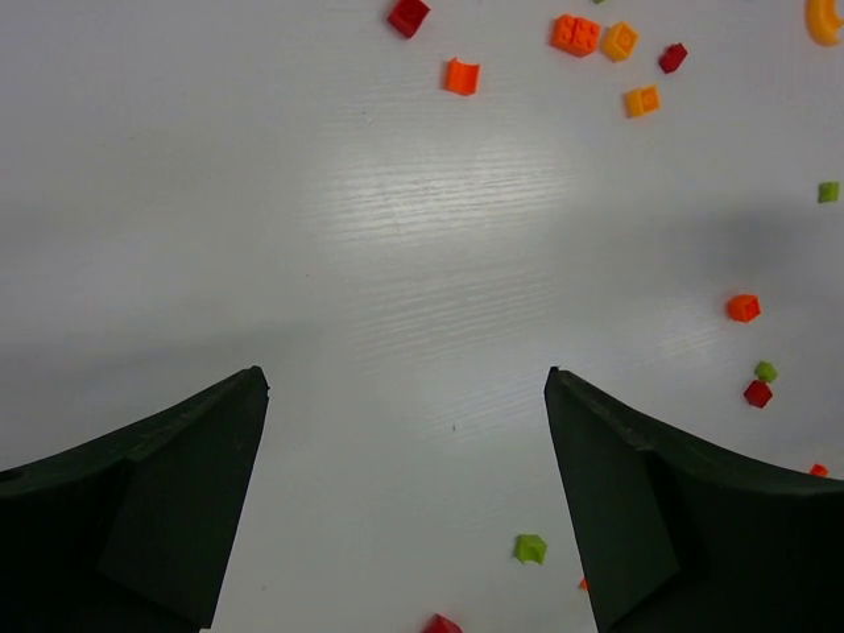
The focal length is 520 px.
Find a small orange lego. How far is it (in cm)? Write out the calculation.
Position in the image: (743, 309)
Opposite edges: (727, 308), (760, 308)
Apparent size = 760 − 727 = 33 px
True size ≈ 2.4 cm
Depth = focal length × true size / apparent size = 520 × 2.4 / 33 = 37.8 cm
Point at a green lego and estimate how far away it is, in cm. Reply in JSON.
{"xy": [532, 547], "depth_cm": 35.8}
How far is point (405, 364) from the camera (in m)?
0.31
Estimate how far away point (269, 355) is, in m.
0.28
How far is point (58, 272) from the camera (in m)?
0.24
